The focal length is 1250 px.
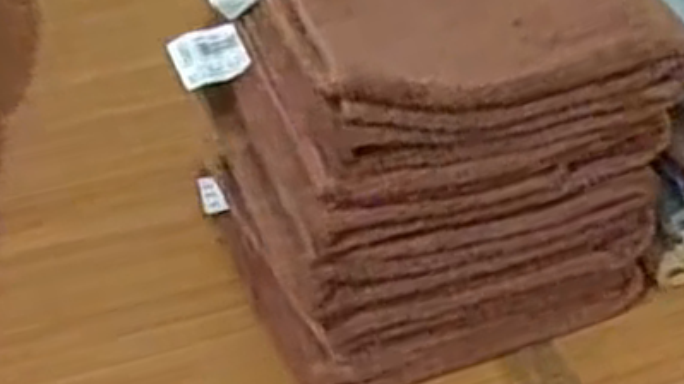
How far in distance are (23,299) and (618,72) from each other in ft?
0.851

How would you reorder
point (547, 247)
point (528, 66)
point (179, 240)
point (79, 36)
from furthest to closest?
point (79, 36) → point (179, 240) → point (547, 247) → point (528, 66)

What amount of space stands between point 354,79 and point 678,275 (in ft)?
0.608

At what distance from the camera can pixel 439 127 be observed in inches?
16.86

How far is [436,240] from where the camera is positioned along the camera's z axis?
0.455m

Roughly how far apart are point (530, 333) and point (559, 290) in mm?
21

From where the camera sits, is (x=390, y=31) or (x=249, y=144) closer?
(x=390, y=31)

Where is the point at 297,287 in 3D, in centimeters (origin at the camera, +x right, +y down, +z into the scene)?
(-1.6, 3.5, 45.9)

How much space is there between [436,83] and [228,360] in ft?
0.473

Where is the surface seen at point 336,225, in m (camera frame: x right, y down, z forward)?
(-0.002, 0.012, 0.434)

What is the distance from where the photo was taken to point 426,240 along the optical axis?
45.4 centimetres

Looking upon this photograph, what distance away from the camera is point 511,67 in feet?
1.413

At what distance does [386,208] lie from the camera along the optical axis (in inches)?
17.27

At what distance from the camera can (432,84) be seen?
1.383 feet

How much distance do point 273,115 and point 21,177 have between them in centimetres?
17.1

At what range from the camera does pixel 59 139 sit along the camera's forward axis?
0.613m

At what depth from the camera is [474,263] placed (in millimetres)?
468

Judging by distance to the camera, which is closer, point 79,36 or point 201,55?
point 201,55

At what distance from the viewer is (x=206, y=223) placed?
0.552m

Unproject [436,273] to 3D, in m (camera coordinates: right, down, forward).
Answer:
(0.035, 0.030, 0.462)

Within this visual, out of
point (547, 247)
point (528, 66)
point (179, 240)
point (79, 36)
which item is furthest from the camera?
point (79, 36)

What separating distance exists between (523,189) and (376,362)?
0.089 metres

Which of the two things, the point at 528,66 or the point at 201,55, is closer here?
the point at 528,66
